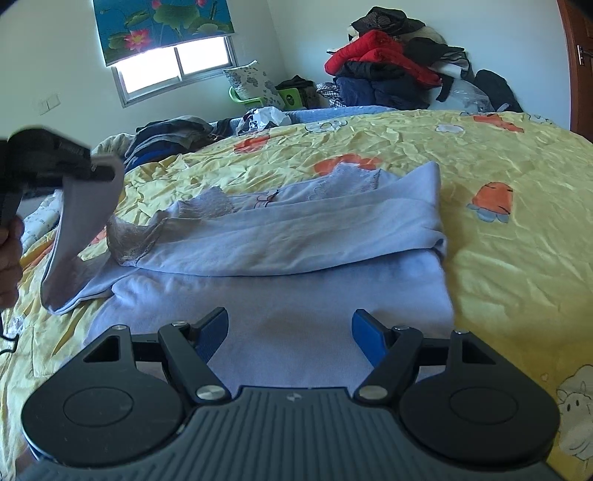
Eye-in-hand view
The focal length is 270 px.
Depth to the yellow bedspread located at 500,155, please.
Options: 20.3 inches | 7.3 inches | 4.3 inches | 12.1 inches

12.1 inches

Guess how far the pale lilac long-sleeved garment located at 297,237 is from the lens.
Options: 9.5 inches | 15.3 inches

9.5 inches

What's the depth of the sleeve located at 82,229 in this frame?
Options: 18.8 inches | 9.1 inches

9.1 inches

